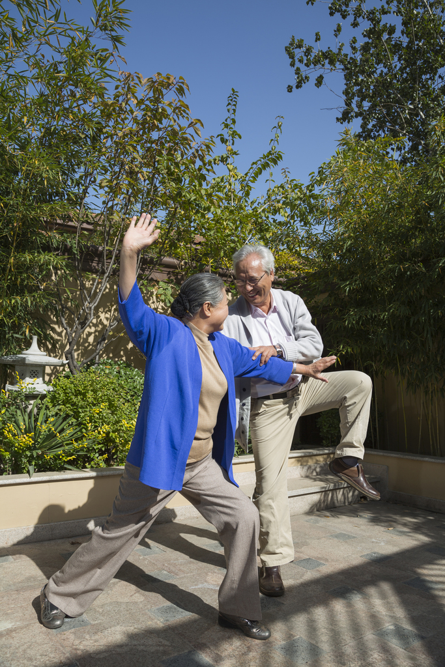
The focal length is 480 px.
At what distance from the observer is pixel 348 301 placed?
17.8 ft

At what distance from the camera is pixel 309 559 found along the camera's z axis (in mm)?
3109

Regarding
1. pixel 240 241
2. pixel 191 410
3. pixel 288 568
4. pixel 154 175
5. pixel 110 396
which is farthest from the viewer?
pixel 240 241

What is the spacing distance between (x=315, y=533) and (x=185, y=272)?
3626 mm

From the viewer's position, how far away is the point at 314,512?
4.29 m

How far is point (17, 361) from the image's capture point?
4.16 meters

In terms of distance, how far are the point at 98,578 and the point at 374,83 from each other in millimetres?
15150

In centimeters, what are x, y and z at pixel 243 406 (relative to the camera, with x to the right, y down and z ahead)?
(12, 42, 277)

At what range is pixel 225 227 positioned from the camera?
6035 millimetres

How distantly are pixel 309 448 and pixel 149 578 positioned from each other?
11.4ft

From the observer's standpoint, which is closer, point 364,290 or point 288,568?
point 288,568

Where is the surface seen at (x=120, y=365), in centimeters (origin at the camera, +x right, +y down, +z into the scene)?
(-117, 36, 552)

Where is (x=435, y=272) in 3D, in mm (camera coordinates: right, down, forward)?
(1929, -552, 4352)

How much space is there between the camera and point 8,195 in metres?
4.43

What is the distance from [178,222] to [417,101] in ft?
36.3

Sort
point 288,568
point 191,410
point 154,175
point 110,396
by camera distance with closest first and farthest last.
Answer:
1. point 191,410
2. point 288,568
3. point 110,396
4. point 154,175

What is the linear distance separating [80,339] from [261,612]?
13.3ft

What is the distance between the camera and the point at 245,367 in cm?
247

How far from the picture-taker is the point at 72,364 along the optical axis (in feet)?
16.7

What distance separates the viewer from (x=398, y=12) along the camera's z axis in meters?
12.8

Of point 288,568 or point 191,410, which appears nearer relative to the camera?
point 191,410

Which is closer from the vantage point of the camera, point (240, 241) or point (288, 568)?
point (288, 568)

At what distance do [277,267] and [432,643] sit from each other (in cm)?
541
